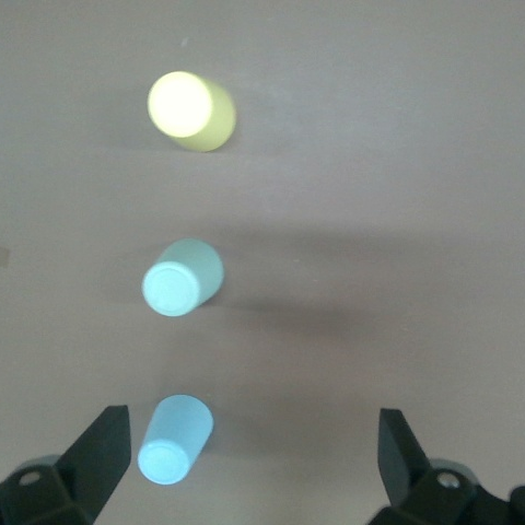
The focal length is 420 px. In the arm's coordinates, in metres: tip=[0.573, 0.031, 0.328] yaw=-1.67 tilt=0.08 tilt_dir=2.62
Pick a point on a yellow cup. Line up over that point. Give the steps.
Yellow cup: at (190, 108)
Spot straight below the gripper: (284, 262)
Offset right in the picture ≈ -0.077 m
Offset up in the picture ≈ 0.155 m
Picture right, in the arm's axes = (cos(yaw), sin(yaw)) = (cos(-1.67), sin(-1.67)) = (-0.099, -0.995)
Picture up, in the arm's axes = (-sin(yaw), cos(yaw)) = (0.995, -0.099)
Move = offset right * picture right + offset up * picture up = -0.077 * (-0.099, -0.995) + 0.155 * (0.995, -0.099) = (0.162, 0.061) m
New position = tip + move = (0.573, 0.031) + (0.162, 0.061) = (0.735, 0.092) m
Distance to move = sqrt(0.162^2 + 0.061^2) = 0.173 m
Lined up before the move (within 0.02 m)? 0.173 >= 0.02, so no
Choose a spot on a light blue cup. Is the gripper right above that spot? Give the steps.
Light blue cup: at (181, 426)
Spot straight below the gripper: (284, 262)
Offset right in the picture ≈ -0.119 m
Offset up in the picture ≈ -0.180 m
Picture right, in the arm's axes = (cos(yaw), sin(yaw)) = (cos(-1.67), sin(-1.67)) = (-0.099, -0.995)
Picture up, in the arm's axes = (-sin(yaw), cos(yaw)) = (0.995, -0.099)
Move = offset right * picture right + offset up * picture up = -0.119 * (-0.099, -0.995) + (-0.180) * (0.995, -0.099) = (-0.167, 0.136) m
New position = tip + move = (0.573, 0.031) + (-0.167, 0.136) = (0.406, 0.167) m
Distance to move = sqrt((-0.167)^2 + 0.136^2) = 0.215 m
Lined up (within 0.02 m)? 0.215 >= 0.02, so no
